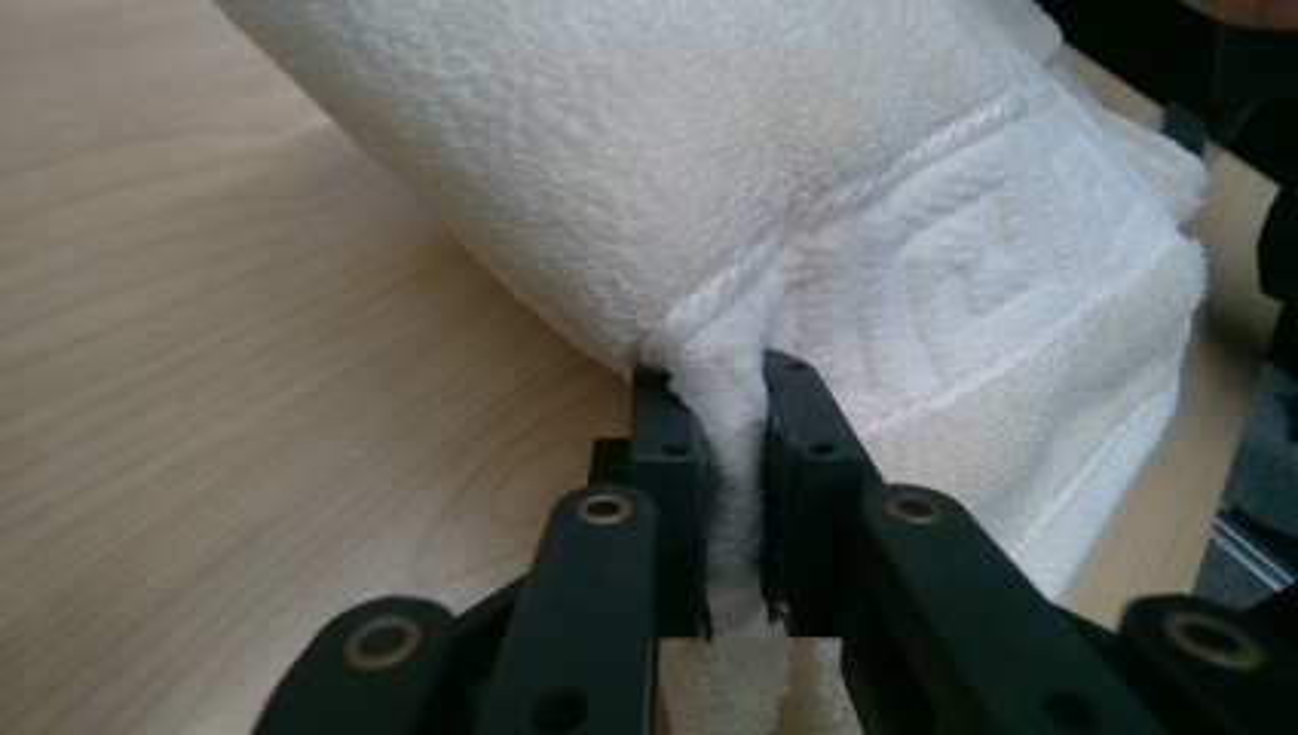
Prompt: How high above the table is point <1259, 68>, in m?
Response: 0.067 metres.

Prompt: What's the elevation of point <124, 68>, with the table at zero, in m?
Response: 0.000 metres.

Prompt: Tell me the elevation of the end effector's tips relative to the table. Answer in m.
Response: 0.040 metres.

